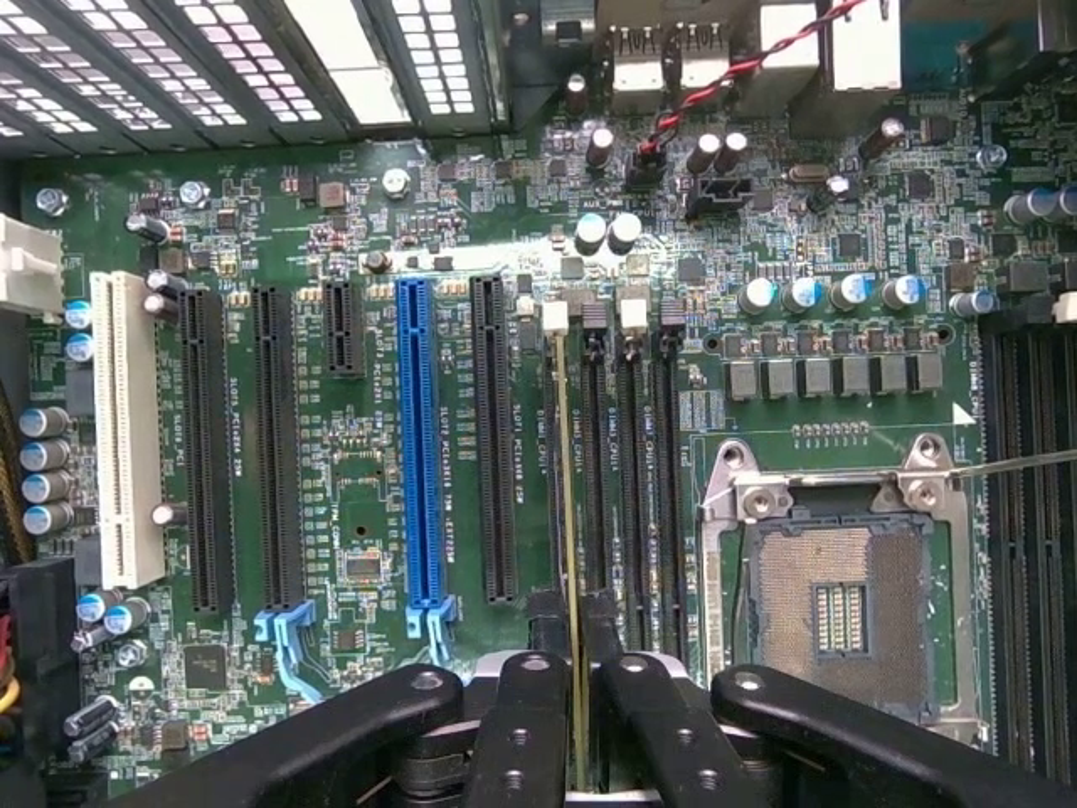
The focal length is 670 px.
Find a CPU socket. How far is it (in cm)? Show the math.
Position in the image: (833, 606)
Edges: (750, 621), (926, 618)
Apparent span = sqrt((926 - 750)**2 + (621 - 618)**2) = 176 px
True span ~ 5.1 cm
Depth = focal length * true span / apparent span = 670 * 5.1 / 176 = 19.4 cm
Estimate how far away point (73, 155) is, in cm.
19.1
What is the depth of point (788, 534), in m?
0.187
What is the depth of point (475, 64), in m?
0.154
